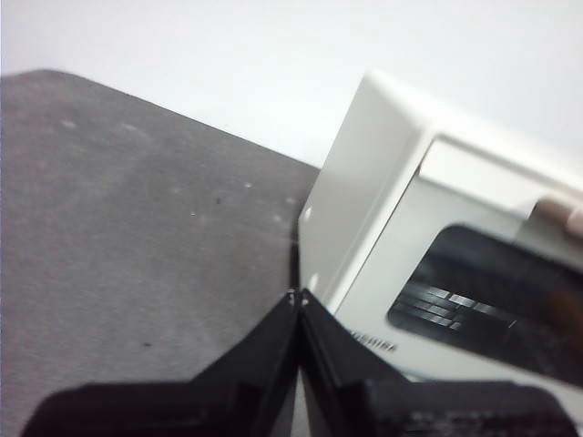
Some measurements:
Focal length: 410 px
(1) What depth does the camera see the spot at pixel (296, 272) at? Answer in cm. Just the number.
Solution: 42.6
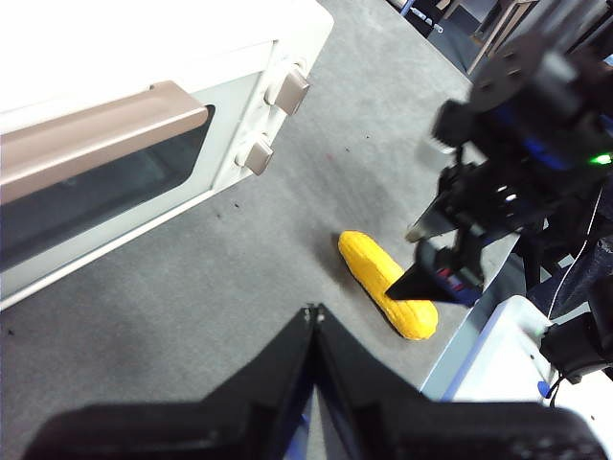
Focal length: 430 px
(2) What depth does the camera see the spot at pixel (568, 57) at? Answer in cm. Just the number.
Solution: 26.6
